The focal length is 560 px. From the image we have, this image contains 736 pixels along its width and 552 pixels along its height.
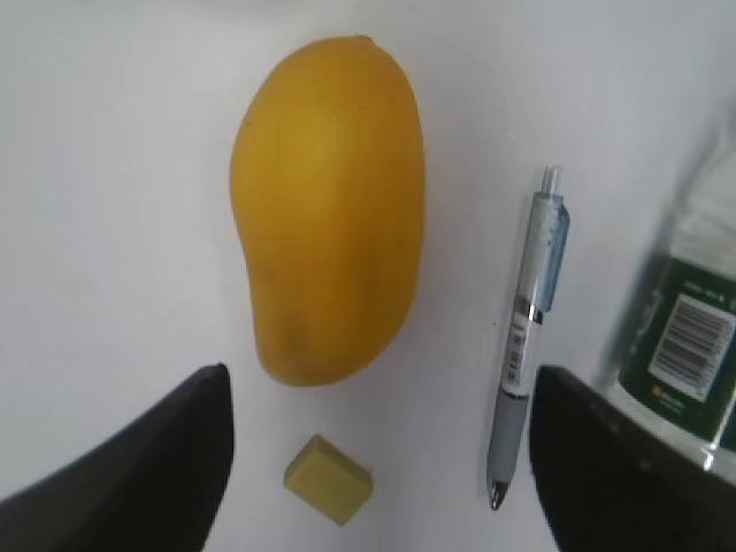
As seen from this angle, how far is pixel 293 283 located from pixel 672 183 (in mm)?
157

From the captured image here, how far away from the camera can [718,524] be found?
2.58 inches

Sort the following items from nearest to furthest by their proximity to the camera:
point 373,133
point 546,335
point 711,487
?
point 711,487
point 373,133
point 546,335

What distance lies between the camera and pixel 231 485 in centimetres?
24.4

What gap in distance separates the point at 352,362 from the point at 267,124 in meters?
0.081

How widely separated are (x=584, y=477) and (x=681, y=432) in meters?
0.128

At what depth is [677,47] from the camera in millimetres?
215

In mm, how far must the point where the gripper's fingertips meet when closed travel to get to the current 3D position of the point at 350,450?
133

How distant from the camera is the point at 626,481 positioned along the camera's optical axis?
0.080m

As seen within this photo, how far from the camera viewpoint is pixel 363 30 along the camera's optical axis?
206 mm

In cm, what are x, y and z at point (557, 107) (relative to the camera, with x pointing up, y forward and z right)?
(5.7, 21.7, 7.2)

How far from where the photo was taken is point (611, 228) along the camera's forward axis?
0.752ft

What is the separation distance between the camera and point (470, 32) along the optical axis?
20.9cm

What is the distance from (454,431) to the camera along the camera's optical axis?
24.5 centimetres

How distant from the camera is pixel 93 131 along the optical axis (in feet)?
0.682

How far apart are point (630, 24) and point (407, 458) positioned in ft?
0.639

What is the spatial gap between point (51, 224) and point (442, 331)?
0.157m

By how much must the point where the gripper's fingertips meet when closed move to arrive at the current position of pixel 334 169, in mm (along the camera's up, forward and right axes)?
(60, 44, -13)

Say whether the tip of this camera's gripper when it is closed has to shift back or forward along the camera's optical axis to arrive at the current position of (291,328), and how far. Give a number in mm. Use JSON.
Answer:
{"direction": "forward", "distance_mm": 62}

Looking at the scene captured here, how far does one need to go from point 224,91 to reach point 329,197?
73 mm

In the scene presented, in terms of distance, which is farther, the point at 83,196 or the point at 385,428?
the point at 385,428

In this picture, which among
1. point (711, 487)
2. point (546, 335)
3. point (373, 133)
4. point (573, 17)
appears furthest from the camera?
point (546, 335)

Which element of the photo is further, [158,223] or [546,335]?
[546,335]

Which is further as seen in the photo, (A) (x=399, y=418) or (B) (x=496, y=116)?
(A) (x=399, y=418)

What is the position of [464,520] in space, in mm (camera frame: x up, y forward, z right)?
(-119, 256, 43)

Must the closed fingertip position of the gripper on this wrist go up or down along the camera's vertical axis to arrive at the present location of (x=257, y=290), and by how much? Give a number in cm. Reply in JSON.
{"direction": "up", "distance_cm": 2.4}

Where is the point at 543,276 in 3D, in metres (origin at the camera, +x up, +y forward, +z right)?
(-0.008, 0.224, 0.069)
